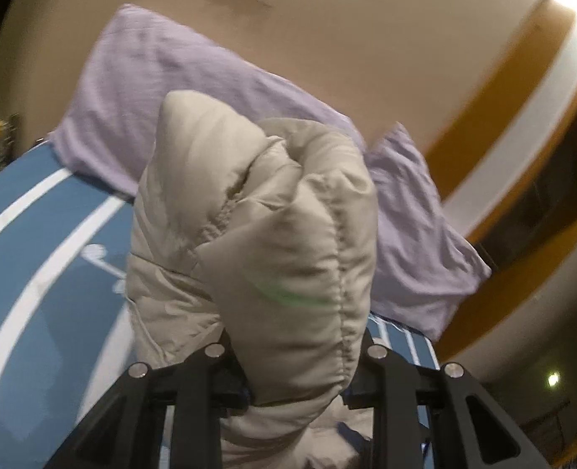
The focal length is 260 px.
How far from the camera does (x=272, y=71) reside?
0.45 m

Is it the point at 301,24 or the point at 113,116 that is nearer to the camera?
the point at 113,116

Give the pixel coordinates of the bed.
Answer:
(26, 252)

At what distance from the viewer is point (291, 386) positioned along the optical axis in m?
0.07

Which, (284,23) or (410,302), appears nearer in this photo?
(284,23)

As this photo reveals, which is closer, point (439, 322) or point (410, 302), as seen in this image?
point (410, 302)

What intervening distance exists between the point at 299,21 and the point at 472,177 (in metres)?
0.62

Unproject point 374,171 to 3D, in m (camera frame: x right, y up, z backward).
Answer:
(0.185, 0.137, -0.523)

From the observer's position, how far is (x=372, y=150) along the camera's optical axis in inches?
20.75

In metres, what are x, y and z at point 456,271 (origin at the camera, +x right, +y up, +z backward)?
(0.504, -0.107, -0.650)

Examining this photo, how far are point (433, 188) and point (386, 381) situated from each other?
1.945 ft

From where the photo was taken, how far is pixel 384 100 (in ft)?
1.62

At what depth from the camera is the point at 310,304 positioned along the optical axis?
6.9cm

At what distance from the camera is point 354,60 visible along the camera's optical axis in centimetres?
44.6

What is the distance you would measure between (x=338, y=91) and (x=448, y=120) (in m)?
0.30

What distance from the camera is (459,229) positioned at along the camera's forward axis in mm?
715

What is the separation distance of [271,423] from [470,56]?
76.5cm

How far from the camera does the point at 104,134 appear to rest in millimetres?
347
